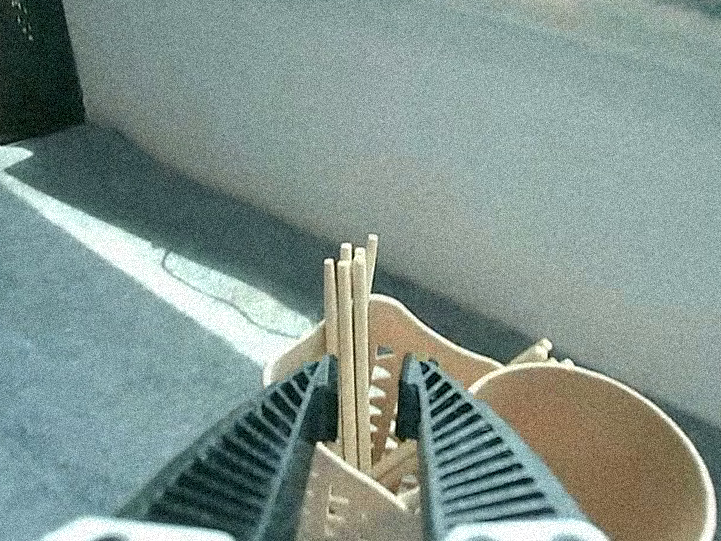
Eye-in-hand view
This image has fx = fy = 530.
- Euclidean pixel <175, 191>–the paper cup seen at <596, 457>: 0.495 m.
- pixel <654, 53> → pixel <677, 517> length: 0.237 m.
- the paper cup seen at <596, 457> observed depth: 0.189 m.
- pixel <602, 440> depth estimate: 0.185 m.
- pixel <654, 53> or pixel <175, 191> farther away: Pixel <175, 191>.
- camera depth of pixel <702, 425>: 0.399 m.
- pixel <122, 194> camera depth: 0.554 m.
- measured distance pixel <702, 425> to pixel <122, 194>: 0.562 m.
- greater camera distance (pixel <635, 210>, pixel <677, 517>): Pixel <635, 210>.
